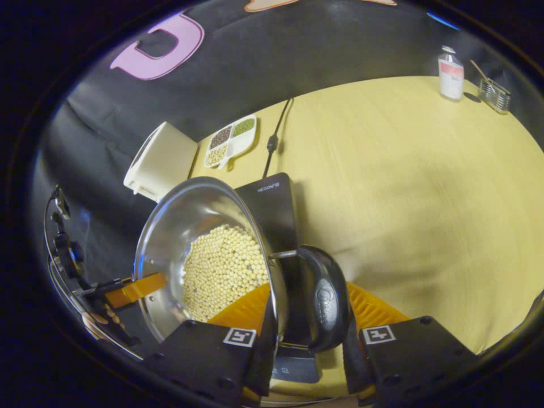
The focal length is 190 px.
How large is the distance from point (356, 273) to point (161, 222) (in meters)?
0.290

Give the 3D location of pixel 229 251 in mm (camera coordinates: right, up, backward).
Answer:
(-56, -68, -220)

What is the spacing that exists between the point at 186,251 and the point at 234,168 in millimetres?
215

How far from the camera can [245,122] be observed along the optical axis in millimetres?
428

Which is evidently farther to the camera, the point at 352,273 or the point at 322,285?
the point at 352,273

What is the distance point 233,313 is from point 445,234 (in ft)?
0.797

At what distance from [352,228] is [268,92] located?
42.7cm

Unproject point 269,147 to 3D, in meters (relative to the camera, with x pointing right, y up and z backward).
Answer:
(-0.007, 0.115, -0.316)

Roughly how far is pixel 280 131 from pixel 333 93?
186 mm

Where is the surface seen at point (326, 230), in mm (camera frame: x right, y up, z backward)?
(73, -41, -233)

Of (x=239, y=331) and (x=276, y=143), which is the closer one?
(x=239, y=331)

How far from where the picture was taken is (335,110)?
323 mm

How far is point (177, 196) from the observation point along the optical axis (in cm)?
23.1

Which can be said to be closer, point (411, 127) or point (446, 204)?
point (446, 204)

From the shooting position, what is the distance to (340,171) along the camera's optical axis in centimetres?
25.9

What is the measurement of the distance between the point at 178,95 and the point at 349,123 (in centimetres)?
44.3

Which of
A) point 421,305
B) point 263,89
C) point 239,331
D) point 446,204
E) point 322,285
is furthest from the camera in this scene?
point 263,89

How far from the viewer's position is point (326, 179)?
26.7 cm

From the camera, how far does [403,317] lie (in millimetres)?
61

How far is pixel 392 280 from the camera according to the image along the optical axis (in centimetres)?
16.3

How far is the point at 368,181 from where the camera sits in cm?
23.0

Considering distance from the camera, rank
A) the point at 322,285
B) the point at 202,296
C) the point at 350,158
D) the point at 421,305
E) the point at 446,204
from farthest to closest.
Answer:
1. the point at 350,158
2. the point at 202,296
3. the point at 446,204
4. the point at 421,305
5. the point at 322,285

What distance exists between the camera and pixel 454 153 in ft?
0.548
